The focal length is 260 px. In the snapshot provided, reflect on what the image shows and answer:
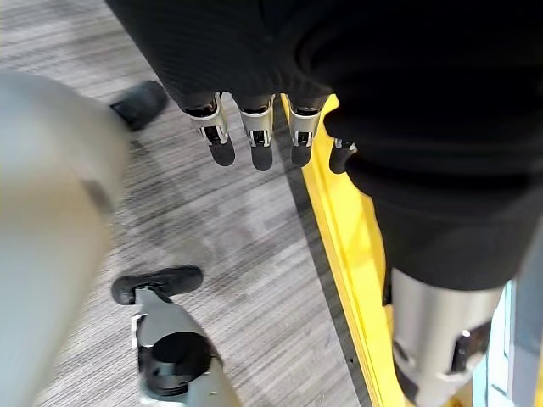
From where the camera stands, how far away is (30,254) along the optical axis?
10.0 centimetres

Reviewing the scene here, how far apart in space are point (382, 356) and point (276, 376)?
1.024 feet

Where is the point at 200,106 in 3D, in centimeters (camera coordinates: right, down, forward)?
(-3.3, -4.8, 11.4)

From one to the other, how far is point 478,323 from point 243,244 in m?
0.630

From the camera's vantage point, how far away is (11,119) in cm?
12.1

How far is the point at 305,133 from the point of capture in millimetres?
160

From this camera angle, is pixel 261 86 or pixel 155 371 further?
pixel 155 371

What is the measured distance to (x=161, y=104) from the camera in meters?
0.532

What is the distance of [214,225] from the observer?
635 mm

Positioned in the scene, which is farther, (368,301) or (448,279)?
(368,301)

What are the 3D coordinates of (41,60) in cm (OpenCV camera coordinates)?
(-40.2, -27.0, 44.8)

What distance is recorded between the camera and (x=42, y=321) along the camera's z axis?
101 mm

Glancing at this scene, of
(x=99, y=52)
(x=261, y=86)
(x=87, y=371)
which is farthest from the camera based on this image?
(x=87, y=371)

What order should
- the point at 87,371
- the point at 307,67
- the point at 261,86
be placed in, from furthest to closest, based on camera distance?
the point at 87,371 → the point at 261,86 → the point at 307,67

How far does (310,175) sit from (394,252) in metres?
0.450

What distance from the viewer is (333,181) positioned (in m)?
0.500

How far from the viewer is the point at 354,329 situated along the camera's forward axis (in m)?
0.637

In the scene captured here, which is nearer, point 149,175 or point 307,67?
point 307,67

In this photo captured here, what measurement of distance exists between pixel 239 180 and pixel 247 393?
1.944ft

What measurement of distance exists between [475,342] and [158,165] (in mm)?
592

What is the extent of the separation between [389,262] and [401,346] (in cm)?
2.8

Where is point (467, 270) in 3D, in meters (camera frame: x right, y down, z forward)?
(0.042, 0.011, 0.059)

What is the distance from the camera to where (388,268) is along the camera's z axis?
7.6cm
